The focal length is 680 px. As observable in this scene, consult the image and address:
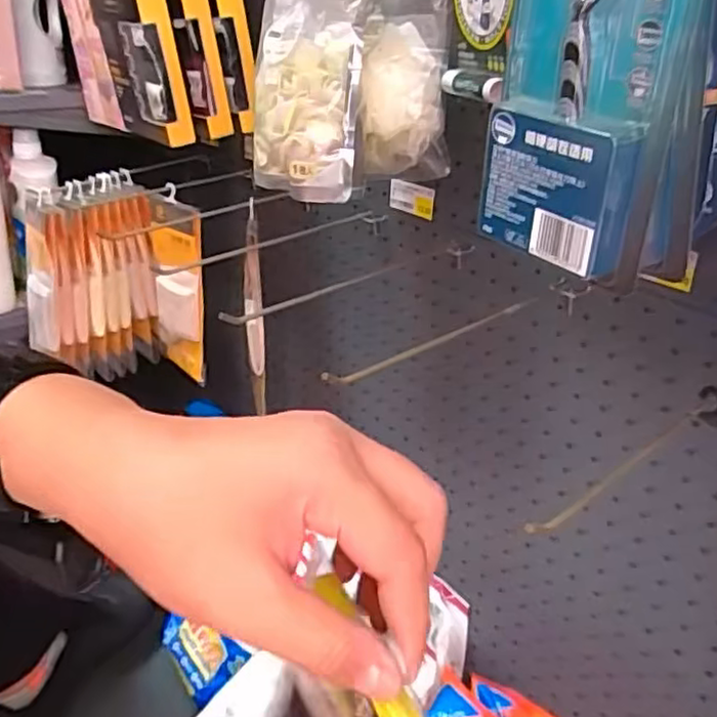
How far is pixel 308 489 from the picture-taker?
241 mm

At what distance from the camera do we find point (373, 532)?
9.72 inches

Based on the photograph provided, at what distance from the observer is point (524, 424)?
64.8 cm

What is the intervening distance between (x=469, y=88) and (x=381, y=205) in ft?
0.945

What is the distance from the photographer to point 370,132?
1.823ft

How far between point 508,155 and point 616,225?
6.5cm

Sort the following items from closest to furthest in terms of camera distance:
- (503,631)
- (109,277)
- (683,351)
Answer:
(683,351) → (503,631) → (109,277)

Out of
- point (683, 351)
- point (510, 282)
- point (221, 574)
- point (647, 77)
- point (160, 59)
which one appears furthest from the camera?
point (160, 59)

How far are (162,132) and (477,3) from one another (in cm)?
42.1

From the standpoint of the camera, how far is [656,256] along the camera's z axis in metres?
0.328

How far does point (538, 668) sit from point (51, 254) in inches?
29.39

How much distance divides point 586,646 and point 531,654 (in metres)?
0.082

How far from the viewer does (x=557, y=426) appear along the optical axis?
61.9cm

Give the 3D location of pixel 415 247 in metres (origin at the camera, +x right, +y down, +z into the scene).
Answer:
(0.058, -0.115, 0.685)

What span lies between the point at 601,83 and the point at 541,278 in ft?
0.953

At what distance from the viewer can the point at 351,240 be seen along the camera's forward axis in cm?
77.8

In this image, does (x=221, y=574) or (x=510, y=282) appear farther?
(x=510, y=282)

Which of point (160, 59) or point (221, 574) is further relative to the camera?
point (160, 59)

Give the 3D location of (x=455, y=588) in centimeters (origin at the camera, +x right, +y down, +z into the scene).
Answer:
(10.7, 24.6, 79.1)

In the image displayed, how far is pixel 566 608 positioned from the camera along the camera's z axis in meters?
0.672

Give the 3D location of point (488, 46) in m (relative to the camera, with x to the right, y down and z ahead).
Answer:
(0.084, -0.201, 0.415)

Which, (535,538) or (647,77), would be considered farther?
(535,538)

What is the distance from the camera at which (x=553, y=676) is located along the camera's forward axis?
71.8cm
